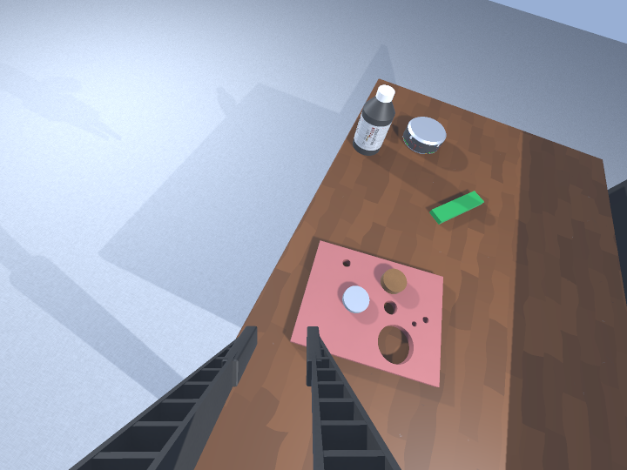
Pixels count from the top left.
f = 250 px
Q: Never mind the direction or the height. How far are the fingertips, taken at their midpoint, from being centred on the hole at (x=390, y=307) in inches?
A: About 6.7in
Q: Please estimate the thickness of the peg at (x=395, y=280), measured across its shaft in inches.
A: About 1.5in
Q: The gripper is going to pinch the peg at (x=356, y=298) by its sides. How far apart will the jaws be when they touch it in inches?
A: About 1.5in
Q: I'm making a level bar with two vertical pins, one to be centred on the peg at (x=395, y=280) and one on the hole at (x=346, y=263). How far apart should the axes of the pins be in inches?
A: About 3.0in
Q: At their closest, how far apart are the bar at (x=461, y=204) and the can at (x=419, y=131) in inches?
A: About 4.7in
